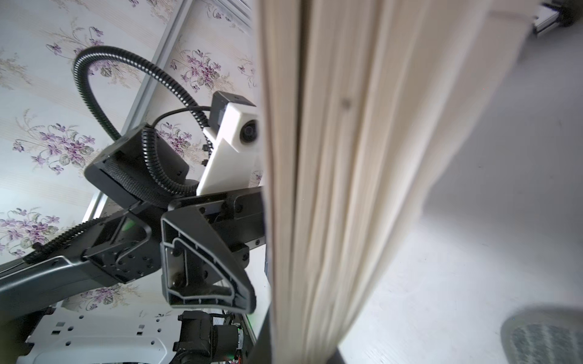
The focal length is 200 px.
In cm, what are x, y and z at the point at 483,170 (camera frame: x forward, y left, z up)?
(21.6, -20.4, 1.0)

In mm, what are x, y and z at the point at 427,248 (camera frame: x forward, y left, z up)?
(233, -156, -72)

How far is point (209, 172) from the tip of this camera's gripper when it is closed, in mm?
124

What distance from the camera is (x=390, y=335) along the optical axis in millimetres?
234

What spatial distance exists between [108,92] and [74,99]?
72 mm

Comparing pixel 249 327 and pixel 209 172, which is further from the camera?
pixel 249 327

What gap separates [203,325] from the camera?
420 mm

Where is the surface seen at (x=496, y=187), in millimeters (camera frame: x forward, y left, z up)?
(204, -205, -6)

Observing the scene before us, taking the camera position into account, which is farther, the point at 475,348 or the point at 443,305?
the point at 443,305

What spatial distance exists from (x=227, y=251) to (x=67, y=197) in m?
0.664

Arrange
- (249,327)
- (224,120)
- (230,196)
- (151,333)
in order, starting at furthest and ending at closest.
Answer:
(249,327) > (151,333) > (230,196) > (224,120)

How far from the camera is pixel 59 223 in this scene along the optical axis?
52.7cm

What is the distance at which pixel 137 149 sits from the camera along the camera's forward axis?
19.6 cm

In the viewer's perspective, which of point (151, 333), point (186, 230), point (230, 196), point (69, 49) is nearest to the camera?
point (186, 230)

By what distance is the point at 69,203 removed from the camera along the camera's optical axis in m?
0.532

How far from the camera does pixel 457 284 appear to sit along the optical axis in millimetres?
203

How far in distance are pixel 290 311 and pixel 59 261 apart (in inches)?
11.42

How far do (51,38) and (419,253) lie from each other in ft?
2.802

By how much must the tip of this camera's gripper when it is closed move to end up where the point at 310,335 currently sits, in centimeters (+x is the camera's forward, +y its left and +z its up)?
(-3.2, -0.5, 0.6)

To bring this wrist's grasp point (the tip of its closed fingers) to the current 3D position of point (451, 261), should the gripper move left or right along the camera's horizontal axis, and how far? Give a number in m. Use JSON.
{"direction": "right", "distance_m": 0.166}

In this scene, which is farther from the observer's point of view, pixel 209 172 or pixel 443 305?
pixel 443 305

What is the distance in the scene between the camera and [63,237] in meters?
0.219

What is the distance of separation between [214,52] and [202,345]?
2.391ft

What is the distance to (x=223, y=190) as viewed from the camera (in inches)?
7.69

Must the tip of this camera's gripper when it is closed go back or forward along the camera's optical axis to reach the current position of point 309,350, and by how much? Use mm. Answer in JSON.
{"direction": "back", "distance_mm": 35}

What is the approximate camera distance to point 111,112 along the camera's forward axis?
556 millimetres

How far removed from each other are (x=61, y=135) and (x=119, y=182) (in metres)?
0.531
